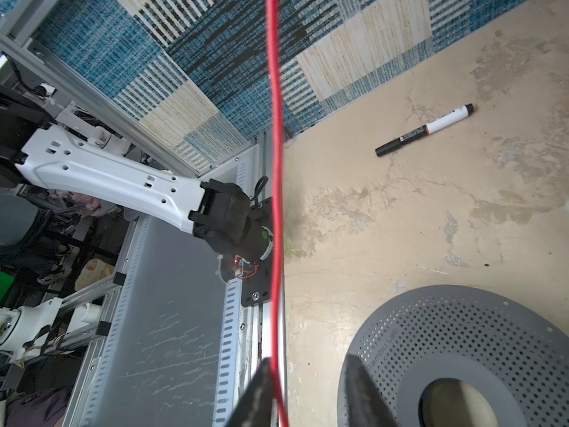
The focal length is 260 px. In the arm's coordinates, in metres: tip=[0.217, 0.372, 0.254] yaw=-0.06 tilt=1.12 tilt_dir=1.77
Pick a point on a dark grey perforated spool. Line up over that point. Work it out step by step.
Dark grey perforated spool: pixel (504, 359)
Where the gripper would land: (307, 375)
Error right in the picture ~ 0.080 m
Error up in the picture ~ 0.019 m
Picture right, in the arm's axes = (cos(yaw), sin(yaw)) = (cos(-0.06), sin(-0.06)) = (0.998, -0.060)
Picture up, in the arm's axes = (-sin(yaw), cos(yaw)) = (0.060, 0.998)
Move = error right * picture right + error up * picture up = 0.080 * (0.998, -0.060) + 0.019 * (0.060, 0.998) = (0.081, 0.014) m
Target = tip + move = (0.217, 0.372) + (0.081, 0.014) = (0.298, 0.386) m
Length of the move = sqrt(0.081**2 + 0.014**2) = 0.082 m
Lined up already (within 0.02 m)? 0.082 >= 0.02, so no
